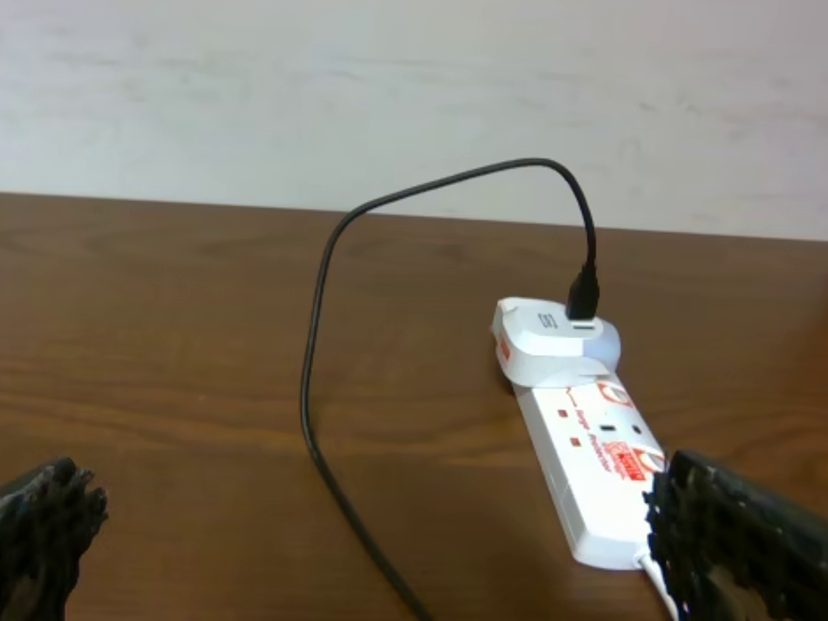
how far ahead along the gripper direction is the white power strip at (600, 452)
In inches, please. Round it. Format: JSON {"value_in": 7}
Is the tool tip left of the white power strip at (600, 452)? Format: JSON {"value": true}
